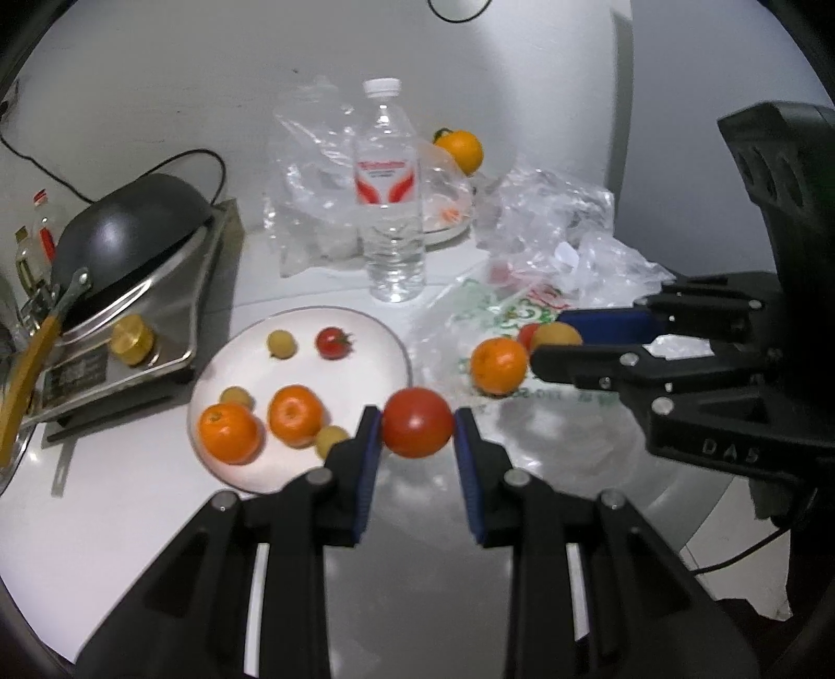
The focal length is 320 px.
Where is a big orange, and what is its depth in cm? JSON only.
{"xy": [500, 359], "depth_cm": 22.0}
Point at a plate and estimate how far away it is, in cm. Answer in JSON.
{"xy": [378, 369], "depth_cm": 25.3}
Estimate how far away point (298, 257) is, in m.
0.395
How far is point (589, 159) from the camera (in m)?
0.703
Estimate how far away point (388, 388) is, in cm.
23.8
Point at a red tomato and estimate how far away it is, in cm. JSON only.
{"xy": [418, 423], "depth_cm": 11.2}
